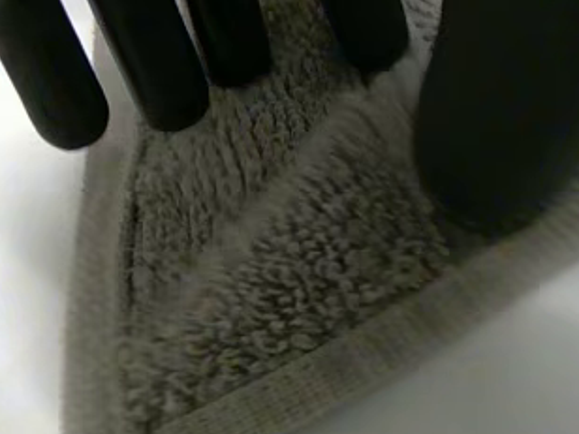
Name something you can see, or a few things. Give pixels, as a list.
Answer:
- hem (450, 312)

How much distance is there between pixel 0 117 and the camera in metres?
0.38

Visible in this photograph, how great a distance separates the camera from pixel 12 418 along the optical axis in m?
0.27

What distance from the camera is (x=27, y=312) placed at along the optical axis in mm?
300

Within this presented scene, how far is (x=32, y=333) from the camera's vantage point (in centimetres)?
29.3

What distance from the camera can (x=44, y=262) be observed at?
31.4 cm

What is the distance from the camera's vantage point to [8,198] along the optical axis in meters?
0.34

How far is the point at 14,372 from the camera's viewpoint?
28.4cm
